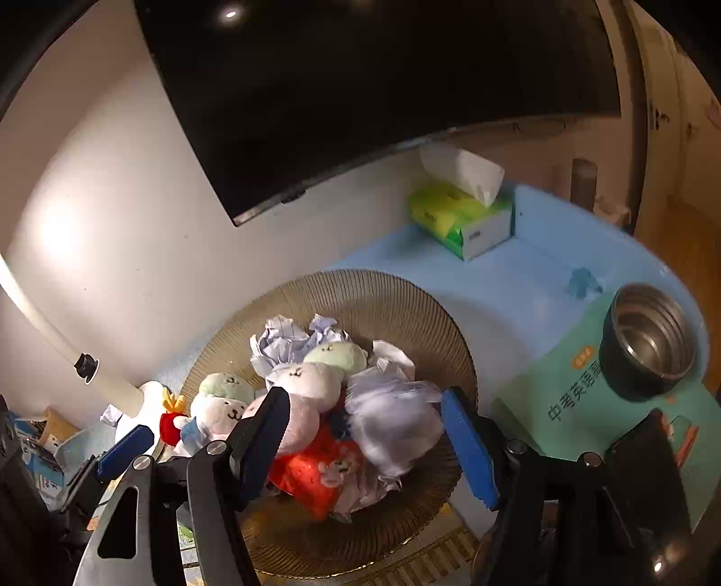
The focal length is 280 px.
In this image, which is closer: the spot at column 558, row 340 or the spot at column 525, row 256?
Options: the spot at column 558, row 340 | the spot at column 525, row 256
the spot at column 558, row 340
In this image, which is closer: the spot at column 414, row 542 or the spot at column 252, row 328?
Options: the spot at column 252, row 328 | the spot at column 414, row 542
the spot at column 414, row 542
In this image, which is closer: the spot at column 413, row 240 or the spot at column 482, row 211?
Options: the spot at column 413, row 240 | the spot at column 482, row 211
the spot at column 482, row 211
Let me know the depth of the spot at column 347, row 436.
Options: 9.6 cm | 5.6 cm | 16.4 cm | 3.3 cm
16.4 cm
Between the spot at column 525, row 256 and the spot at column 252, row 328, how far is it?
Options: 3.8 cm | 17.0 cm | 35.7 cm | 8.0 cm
35.7 cm
